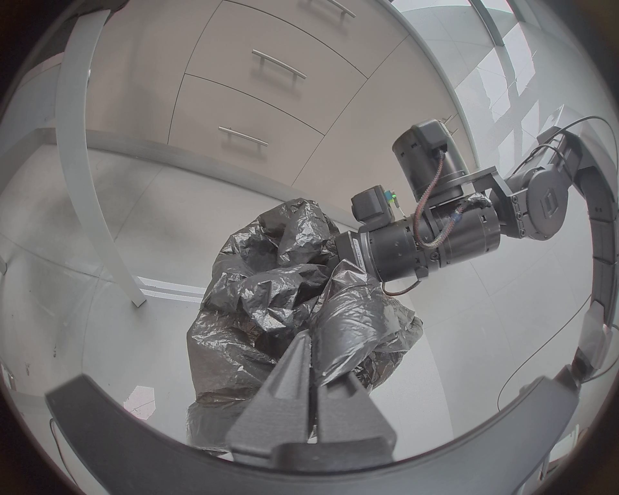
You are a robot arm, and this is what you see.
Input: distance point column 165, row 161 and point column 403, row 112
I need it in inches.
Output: around 33.7 inches
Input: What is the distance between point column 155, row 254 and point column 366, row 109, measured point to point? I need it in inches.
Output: around 28.0 inches
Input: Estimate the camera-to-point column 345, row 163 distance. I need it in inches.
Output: around 22.3 inches
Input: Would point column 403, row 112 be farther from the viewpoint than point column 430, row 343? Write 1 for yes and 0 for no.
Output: 0
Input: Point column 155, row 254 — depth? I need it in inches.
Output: around 12.1 inches
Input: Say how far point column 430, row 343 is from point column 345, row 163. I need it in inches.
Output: around 39.0 inches
